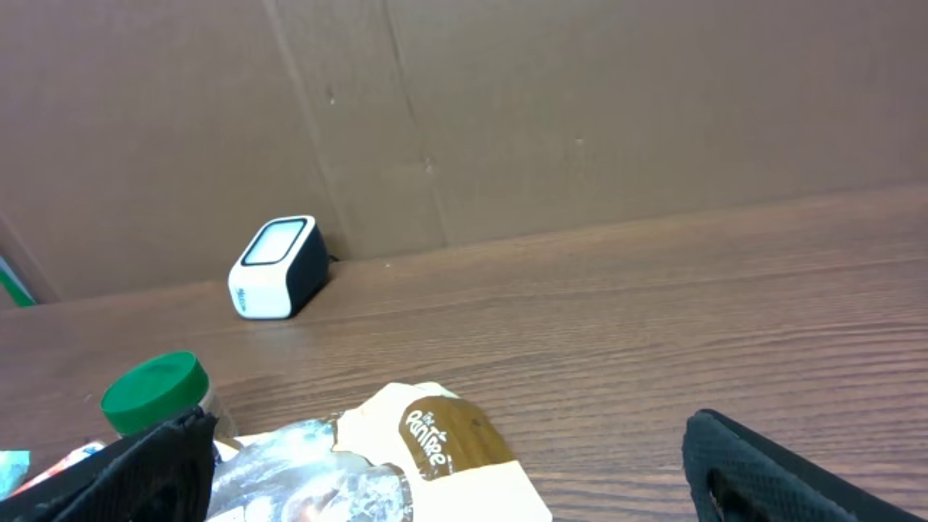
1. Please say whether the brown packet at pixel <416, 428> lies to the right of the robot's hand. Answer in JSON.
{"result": false}
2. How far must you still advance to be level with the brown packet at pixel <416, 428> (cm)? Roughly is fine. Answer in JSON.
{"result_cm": 16}
